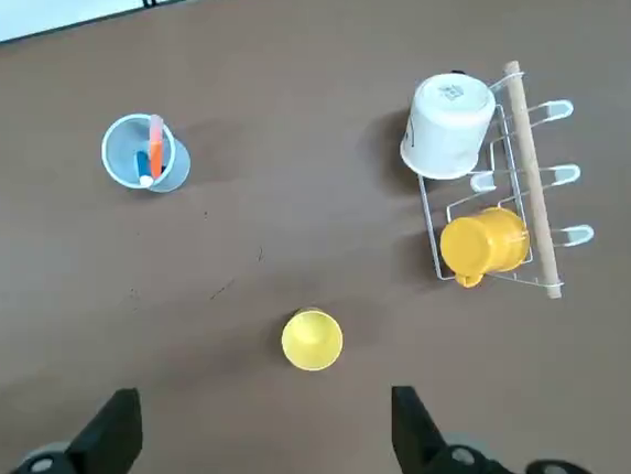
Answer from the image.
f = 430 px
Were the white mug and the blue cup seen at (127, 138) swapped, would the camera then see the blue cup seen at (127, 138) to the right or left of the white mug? Right
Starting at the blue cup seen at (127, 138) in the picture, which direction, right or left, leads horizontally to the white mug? Right
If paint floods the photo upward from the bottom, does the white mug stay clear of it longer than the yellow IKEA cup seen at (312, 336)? Yes
